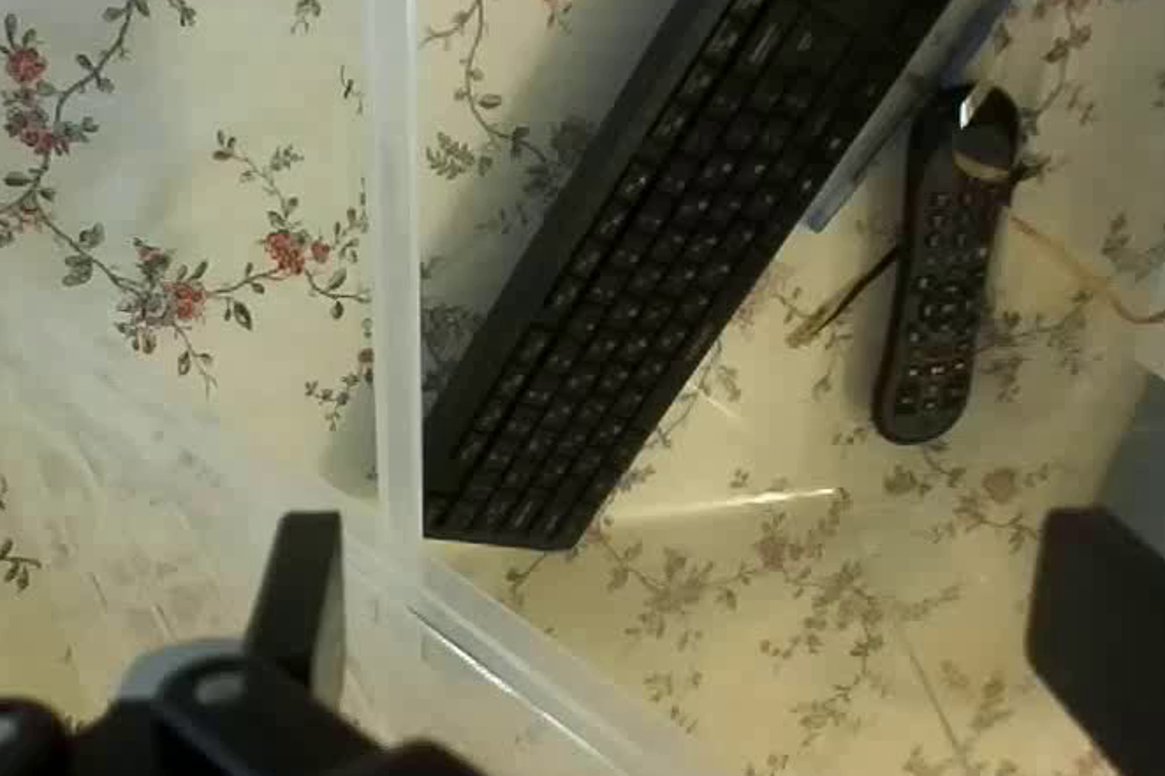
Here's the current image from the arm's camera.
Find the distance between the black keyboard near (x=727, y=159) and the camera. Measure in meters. It's 0.576 meters away.
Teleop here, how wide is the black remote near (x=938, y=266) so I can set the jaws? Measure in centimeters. Looks like 5.0 centimeters.
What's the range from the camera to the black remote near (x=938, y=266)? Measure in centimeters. Depth: 62.5 centimeters.
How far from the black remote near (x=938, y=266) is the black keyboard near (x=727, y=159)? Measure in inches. Around 5.1 inches.
